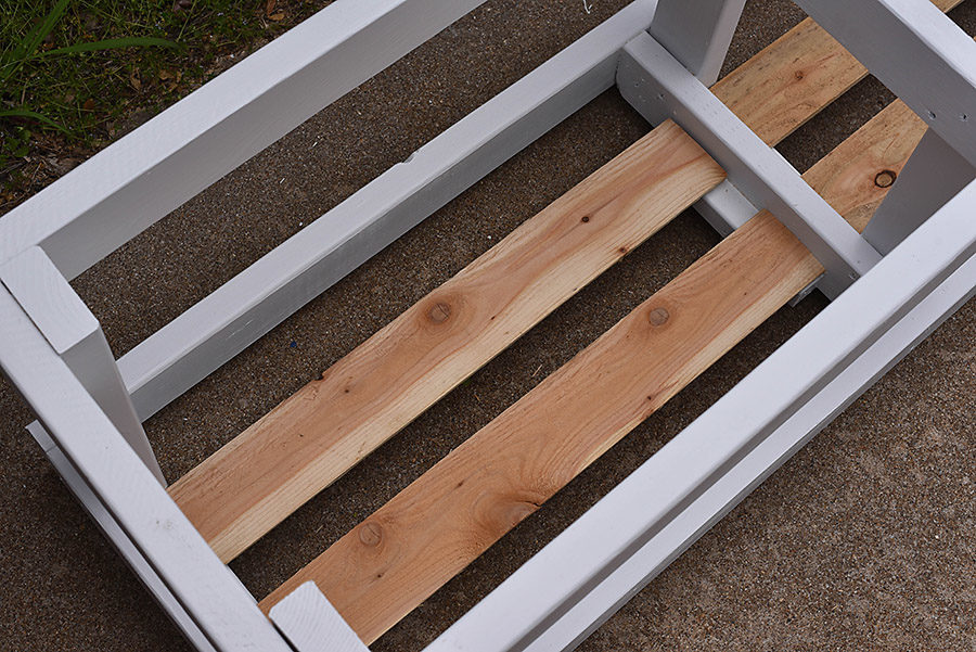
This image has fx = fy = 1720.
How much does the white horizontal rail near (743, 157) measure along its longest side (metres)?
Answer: The overall length of the white horizontal rail near (743, 157) works out to 0.33 meters.
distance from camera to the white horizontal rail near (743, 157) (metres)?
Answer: The distance from the camera to the white horizontal rail near (743, 157) is 1.72 meters.
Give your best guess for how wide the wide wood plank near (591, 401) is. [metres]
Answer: The width of the wide wood plank near (591, 401) is 0.09 meters.
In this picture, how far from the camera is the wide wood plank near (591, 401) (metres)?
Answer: As far as I can tell, the wide wood plank near (591, 401) is 1.65 meters from the camera.
